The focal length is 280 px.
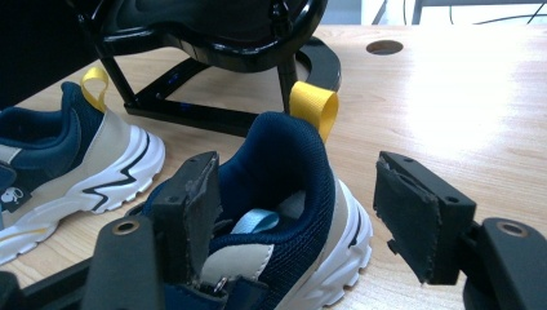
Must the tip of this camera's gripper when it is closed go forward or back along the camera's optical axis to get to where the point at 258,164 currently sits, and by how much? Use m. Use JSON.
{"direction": "forward", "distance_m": 0.044}

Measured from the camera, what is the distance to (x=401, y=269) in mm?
176

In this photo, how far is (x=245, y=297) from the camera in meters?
0.11

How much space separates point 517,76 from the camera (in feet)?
0.97

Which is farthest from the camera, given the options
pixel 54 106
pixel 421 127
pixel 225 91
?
pixel 54 106

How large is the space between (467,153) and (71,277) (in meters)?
0.27

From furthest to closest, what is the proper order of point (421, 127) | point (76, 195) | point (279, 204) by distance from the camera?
point (421, 127)
point (76, 195)
point (279, 204)

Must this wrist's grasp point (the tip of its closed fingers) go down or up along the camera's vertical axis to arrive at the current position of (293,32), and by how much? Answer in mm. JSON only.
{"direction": "up", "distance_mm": 98}

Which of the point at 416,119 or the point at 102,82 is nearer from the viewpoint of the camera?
the point at 102,82

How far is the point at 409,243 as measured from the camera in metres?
0.08

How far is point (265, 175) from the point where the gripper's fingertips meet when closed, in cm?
5.0

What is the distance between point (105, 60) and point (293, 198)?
303 millimetres

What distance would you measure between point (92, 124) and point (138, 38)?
4.10 inches

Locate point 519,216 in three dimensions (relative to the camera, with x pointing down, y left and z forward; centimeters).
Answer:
(4.2, -16.7, 18.8)

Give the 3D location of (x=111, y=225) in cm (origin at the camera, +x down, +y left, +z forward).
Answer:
(1.7, 3.8, 6.6)

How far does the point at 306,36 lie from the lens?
216 mm

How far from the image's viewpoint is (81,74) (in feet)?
1.75

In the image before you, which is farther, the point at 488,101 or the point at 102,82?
the point at 488,101

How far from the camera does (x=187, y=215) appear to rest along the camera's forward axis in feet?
0.23

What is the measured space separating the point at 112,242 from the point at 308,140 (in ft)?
0.29

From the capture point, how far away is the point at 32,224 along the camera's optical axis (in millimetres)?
233

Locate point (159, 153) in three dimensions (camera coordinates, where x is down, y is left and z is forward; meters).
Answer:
(-0.001, 0.110, 0.271)

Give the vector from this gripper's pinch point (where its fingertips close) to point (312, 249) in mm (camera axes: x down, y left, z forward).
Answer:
(36, -9, 14)

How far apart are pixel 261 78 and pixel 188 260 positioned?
1.142 ft

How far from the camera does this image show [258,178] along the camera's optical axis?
16.2 centimetres

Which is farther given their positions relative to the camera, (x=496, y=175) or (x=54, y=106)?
(x=54, y=106)
